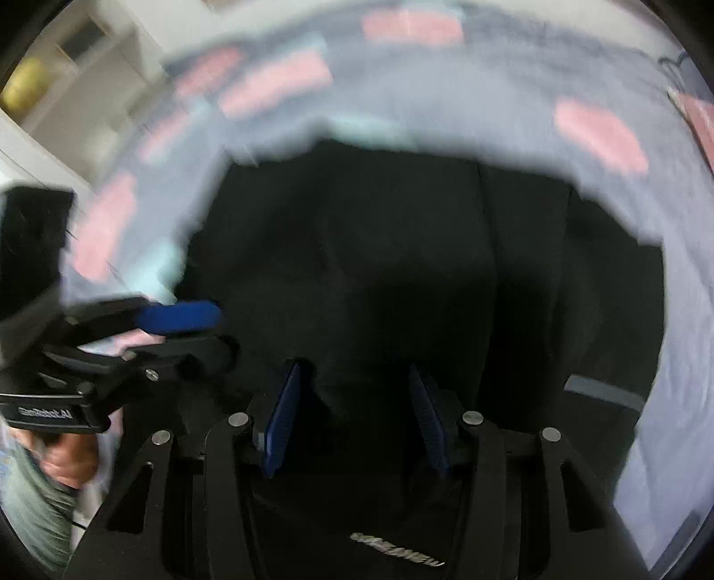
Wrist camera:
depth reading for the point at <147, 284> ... 298 millimetres
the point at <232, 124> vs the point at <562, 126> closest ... The point at <562, 126>
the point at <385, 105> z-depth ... 292 millimetres
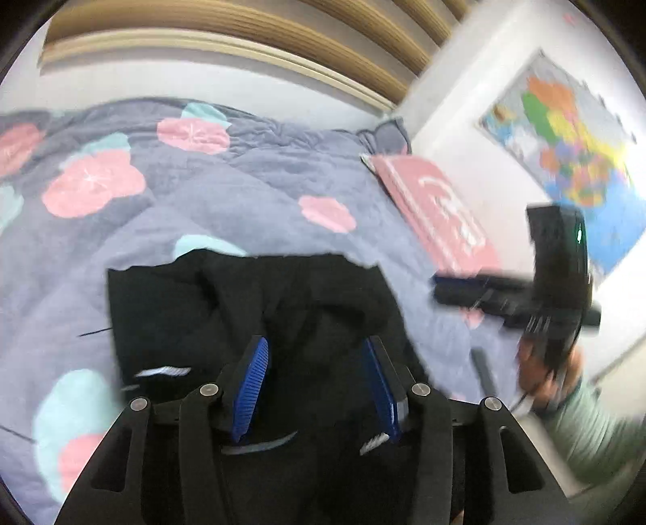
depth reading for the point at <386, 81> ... 771 millimetres
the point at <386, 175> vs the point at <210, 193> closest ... The point at <210, 193>
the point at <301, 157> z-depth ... 725 millimetres
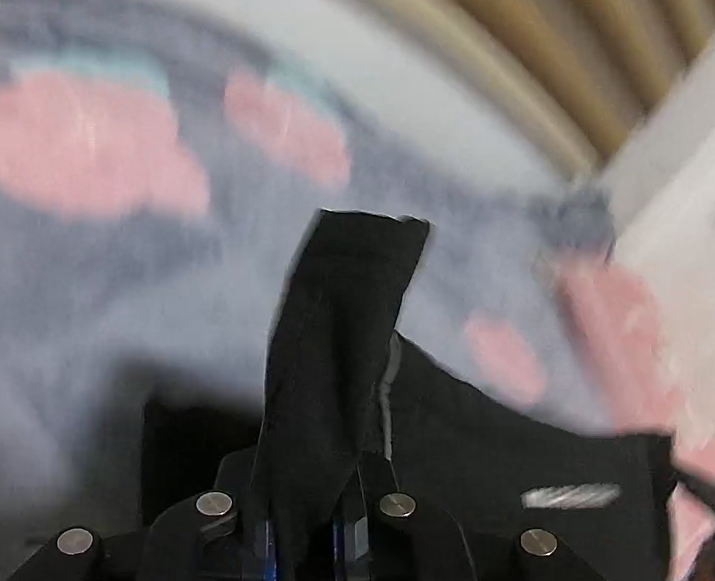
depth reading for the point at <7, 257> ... 207 millimetres
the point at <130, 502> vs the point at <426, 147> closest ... The point at <130, 502>
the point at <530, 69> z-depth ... 787 millimetres
